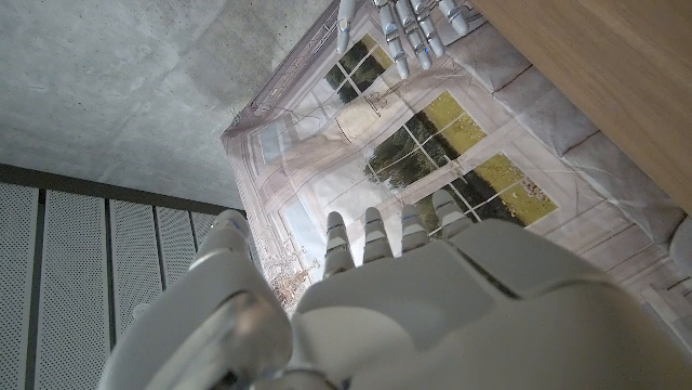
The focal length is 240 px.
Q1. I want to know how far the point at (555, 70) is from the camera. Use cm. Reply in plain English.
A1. Seen from the camera, the point at (555, 70) lies at a depth of 47.7 cm.

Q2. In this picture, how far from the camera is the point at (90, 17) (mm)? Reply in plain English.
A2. The z-distance from the camera to the point at (90, 17) is 706 mm.

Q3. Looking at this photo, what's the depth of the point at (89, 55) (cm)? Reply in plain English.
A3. The depth of the point at (89, 55) is 77.2 cm.

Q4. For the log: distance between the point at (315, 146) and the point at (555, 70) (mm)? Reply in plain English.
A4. distance from the point at (315, 146) to the point at (555, 70) is roughly 578 mm

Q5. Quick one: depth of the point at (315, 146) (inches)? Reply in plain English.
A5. Along the camera's viewing axis, the point at (315, 146) is 29.4 in out.

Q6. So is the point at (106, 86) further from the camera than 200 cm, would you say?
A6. No.

